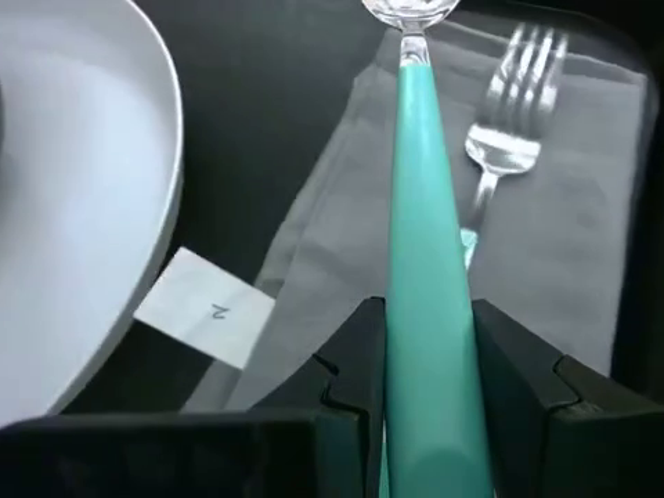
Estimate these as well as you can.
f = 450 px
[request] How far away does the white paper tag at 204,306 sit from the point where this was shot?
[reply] Depth: 149 mm.
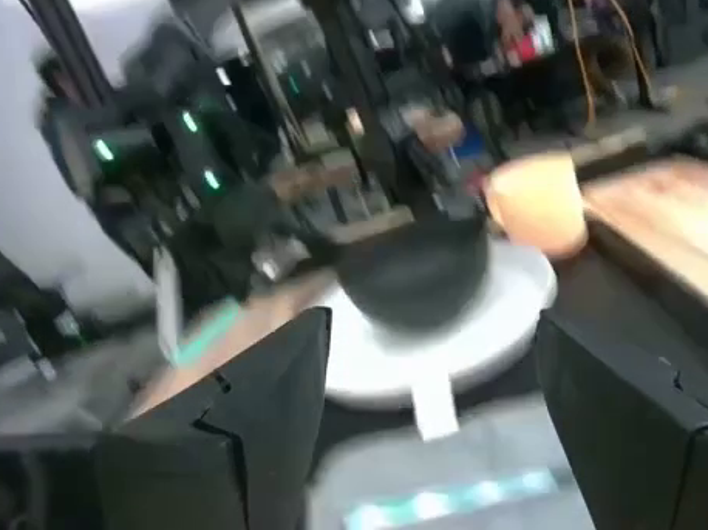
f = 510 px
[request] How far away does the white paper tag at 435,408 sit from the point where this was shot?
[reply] Depth: 343 mm.
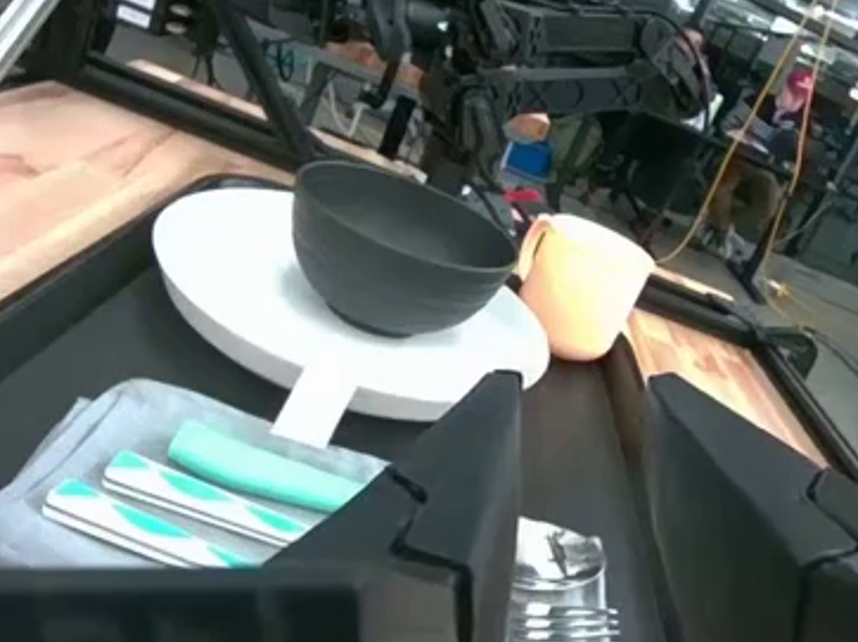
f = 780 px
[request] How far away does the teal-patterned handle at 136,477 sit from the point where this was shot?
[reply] Depth: 295 mm.
